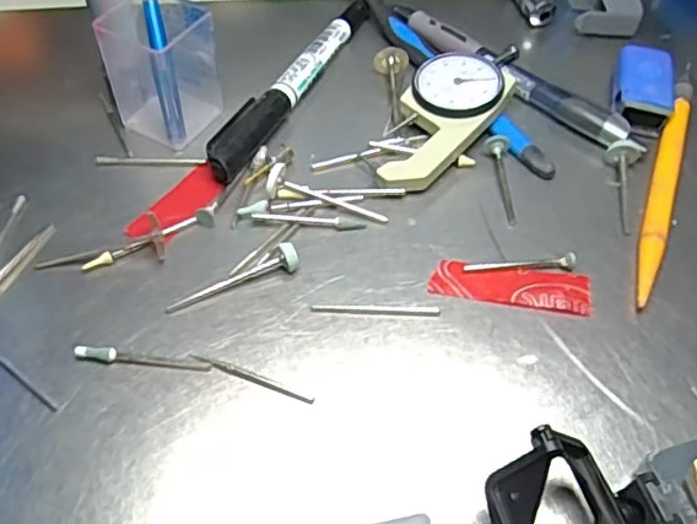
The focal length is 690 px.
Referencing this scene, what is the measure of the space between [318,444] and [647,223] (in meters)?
0.149

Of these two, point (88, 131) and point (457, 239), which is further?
point (88, 131)

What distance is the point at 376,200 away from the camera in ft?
0.878

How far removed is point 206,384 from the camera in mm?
215

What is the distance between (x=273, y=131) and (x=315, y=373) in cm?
11.3

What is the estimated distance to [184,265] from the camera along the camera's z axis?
0.805 feet

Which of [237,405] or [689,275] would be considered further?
[689,275]

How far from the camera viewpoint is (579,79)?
0.325 m

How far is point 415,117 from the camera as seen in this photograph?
0.287 metres

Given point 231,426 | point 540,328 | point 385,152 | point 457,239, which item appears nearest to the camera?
point 231,426

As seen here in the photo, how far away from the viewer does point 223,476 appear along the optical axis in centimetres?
19.9

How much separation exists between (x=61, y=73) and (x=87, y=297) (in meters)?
0.130

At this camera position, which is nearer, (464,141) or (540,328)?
(540,328)

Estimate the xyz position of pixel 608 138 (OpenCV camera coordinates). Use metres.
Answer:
(0.106, -0.051, 0.286)

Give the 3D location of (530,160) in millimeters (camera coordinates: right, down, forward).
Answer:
(74, -41, 281)

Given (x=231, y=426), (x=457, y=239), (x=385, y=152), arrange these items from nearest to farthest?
(x=231, y=426), (x=457, y=239), (x=385, y=152)

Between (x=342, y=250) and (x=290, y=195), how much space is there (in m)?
0.032

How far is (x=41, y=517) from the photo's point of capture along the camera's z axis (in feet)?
0.621

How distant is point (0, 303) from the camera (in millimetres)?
234

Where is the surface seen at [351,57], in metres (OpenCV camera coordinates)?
(0.001, -0.098, 0.331)

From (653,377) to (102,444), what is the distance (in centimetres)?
17.4

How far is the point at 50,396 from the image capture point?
21.2cm

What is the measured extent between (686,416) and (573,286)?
0.178ft
